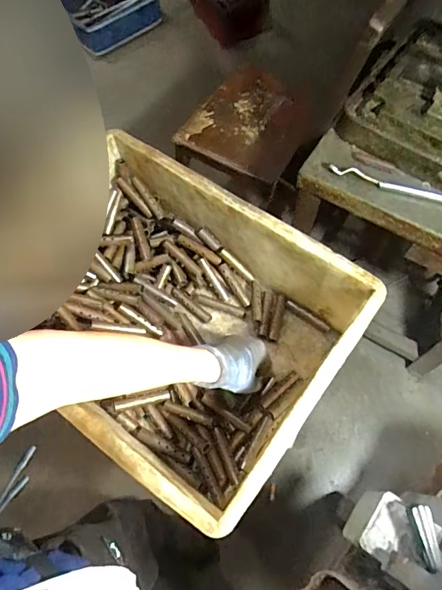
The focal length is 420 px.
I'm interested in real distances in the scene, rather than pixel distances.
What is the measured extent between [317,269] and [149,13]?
6.767 ft

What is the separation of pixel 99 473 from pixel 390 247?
120.5cm

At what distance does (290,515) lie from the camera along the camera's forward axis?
1.124 meters

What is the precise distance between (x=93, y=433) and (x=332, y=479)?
0.927m

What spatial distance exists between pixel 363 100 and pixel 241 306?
515 millimetres

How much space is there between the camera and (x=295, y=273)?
62.0 centimetres

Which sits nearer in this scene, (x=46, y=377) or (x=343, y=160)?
(x=46, y=377)

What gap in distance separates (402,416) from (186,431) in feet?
2.966

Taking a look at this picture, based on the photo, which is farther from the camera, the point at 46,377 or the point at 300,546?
the point at 300,546

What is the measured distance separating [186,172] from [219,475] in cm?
41.4

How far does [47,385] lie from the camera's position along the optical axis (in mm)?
345

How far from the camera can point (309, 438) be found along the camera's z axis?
47.97 inches

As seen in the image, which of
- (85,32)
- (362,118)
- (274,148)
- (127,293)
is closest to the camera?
(127,293)

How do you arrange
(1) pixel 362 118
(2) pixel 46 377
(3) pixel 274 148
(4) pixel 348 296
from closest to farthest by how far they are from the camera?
(2) pixel 46 377
(4) pixel 348 296
(1) pixel 362 118
(3) pixel 274 148

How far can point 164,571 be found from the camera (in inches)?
42.53

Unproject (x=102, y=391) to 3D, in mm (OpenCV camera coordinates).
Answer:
(-113, 92, 398)

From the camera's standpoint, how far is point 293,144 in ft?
3.880

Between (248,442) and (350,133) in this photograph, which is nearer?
(248,442)

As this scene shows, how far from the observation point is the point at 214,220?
2.165ft

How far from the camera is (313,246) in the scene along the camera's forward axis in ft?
1.736

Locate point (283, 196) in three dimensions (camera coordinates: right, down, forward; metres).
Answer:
(0.162, -0.255, 1.076)

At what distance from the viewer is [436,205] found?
2.575ft

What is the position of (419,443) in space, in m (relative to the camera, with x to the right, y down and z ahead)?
(0.562, 0.420, 1.183)
